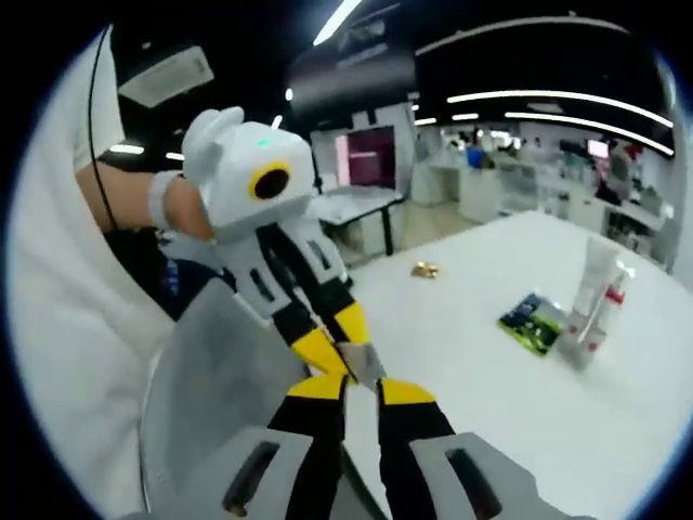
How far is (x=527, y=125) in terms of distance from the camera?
3.413 m

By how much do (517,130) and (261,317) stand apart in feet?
20.048

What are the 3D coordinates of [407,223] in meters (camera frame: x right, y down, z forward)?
(0.607, -0.613, 2.889)

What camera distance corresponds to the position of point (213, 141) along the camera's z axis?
0.306 feet

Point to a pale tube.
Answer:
(591,284)

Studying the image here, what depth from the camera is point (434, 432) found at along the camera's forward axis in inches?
2.22

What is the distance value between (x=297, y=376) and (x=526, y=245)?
71.5cm

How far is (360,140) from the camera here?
710mm

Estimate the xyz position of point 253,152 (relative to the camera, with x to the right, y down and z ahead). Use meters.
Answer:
(-0.055, -0.061, 0.097)

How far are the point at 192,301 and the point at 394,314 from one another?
337mm

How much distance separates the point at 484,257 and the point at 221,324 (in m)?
0.605

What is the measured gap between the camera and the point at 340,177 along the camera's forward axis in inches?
34.44

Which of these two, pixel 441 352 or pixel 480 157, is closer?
pixel 441 352

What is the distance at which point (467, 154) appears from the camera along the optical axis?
245.5cm

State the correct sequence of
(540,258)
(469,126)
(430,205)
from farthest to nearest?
(469,126), (430,205), (540,258)

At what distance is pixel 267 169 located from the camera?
0.106m

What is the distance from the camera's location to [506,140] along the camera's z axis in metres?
3.969

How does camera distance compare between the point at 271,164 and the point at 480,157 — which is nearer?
the point at 271,164
